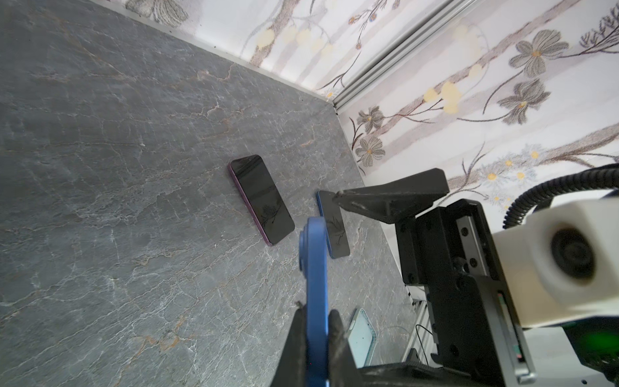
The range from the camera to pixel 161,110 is 31.4 cm.
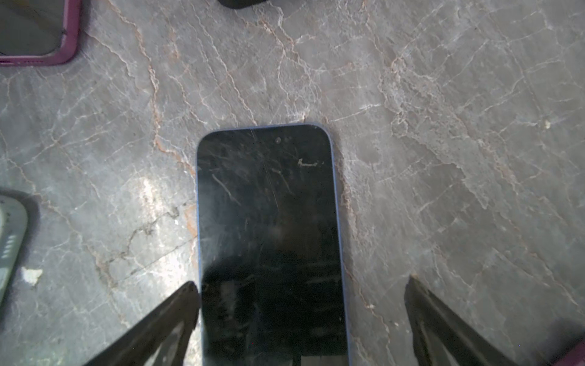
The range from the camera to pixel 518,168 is 12.1 cm.
